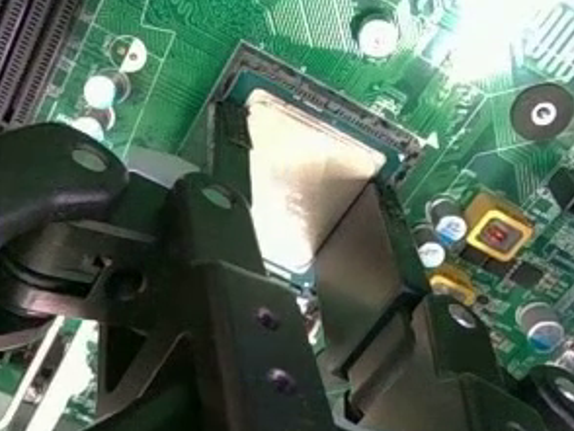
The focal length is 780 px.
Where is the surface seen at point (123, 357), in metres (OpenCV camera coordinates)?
(-0.024, 0.021, 0.112)

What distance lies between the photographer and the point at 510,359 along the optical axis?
0.188 meters

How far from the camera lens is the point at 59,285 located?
109 millimetres

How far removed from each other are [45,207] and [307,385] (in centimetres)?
4.1

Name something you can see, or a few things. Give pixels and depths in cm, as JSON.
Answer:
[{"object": "cpu", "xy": [317, 164], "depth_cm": 15.3}]

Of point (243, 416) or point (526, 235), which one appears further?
point (526, 235)

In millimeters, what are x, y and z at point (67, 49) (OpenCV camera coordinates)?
(-42, -32, 147)

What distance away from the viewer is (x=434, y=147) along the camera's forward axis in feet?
0.524

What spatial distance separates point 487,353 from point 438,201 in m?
0.050

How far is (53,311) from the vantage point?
0.110 m

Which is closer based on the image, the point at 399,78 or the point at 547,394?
the point at 547,394

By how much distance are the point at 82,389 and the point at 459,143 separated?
0.328 feet

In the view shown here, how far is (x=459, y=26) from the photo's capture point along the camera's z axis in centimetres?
14.8

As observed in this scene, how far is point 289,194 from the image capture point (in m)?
0.157

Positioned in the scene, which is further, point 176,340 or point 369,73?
point 369,73

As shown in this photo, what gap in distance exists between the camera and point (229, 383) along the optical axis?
7.9 cm

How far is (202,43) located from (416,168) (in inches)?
1.99

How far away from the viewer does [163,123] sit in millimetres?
155
